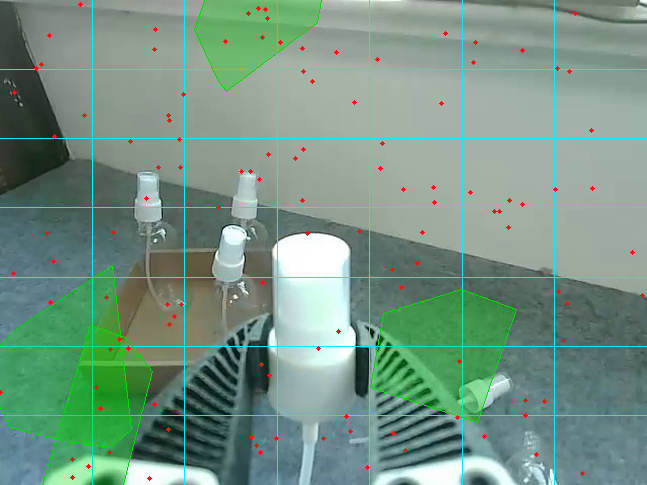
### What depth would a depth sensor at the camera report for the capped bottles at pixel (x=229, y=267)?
The range from the camera to the capped bottles at pixel (x=229, y=267) is 0.334 m.

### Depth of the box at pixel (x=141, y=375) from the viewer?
Along the camera's viewing axis, the box at pixel (x=141, y=375) is 0.368 m out.

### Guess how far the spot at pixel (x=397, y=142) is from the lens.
The distance between the lens and the spot at pixel (x=397, y=142) is 0.478 m.

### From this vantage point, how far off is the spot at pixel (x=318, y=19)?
The spot at pixel (x=318, y=19) is at a depth of 0.414 m.

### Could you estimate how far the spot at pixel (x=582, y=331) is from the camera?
The camera sees the spot at pixel (x=582, y=331) at a depth of 0.427 m.

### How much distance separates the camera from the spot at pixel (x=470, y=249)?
Along the camera's viewing axis, the spot at pixel (x=470, y=249) is 0.517 m out.

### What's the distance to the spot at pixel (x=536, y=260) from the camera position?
Along the camera's viewing axis, the spot at pixel (x=536, y=260) is 0.491 m out.

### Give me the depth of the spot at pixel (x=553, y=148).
The depth of the spot at pixel (x=553, y=148) is 0.417 m.

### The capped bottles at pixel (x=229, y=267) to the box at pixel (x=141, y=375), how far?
The 3D distance between the capped bottles at pixel (x=229, y=267) and the box at pixel (x=141, y=375) comes to 0.124 m.

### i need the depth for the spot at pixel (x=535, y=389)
The depth of the spot at pixel (x=535, y=389) is 0.382 m.

